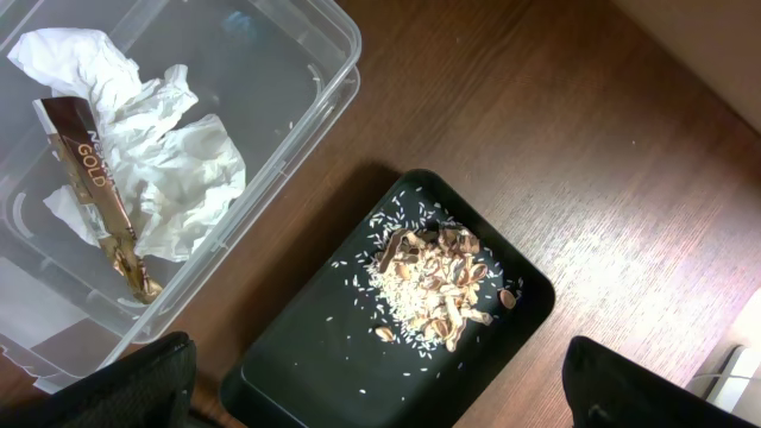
Question: I need to center on the shallow black tray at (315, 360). Shift left or right?
Answer: Left.

Question: I need to center on the tan-gold wrapper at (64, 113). Shift left or right?
Answer: Left.

Question: I need to center on the white napkin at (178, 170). Shift left or right?
Answer: Left.

Question: Determine, in the wrist camera frame, whether the TCP must shift up or down to point straight at the shallow black tray.
Answer: Down.

